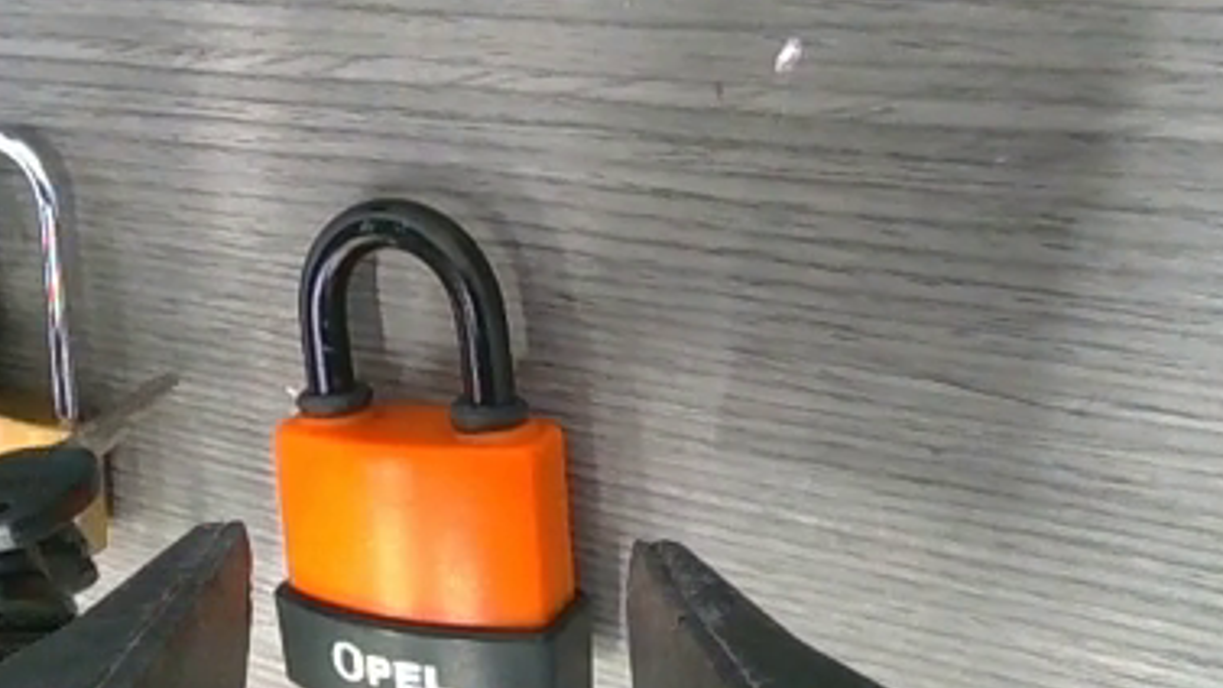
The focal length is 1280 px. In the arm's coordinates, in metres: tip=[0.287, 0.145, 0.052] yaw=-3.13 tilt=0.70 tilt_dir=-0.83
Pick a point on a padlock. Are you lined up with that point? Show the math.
Padlock: at (433, 611)
Going straight down, the gripper lands at: (508, 507)
Error right in the picture ≈ -0.009 m
Error up in the picture ≈ -0.016 m
Picture right, in the arm's axes = (cos(yaw), sin(yaw)) = (cos(-3.13), sin(-3.13)) = (-1.000, -0.012)
Picture up, in the arm's axes = (-sin(yaw), cos(yaw)) = (0.012, -1.000)
Move = error right * picture right + error up * picture up = -0.009 * (-1.000, -0.012) + (-0.016) * (0.012, -1.000) = (0.009, 0.016) m
New position = tip + move = (0.287, 0.145) + (0.009, 0.016) = (0.296, 0.161) m
Length of the move = sqrt(0.009^2 + 0.016^2) = 0.018 m
Lined up (within 0.02 m)? 0.018 < 0.02, so yes
